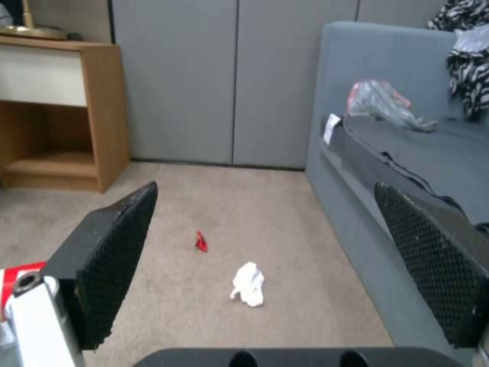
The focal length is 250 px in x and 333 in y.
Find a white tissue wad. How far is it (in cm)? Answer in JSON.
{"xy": [248, 281], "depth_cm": 69.0}
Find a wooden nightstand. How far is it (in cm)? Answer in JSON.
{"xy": [63, 131], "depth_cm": 130.6}
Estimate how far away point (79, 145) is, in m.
1.31
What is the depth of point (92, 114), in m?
0.97
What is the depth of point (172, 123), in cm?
134.3
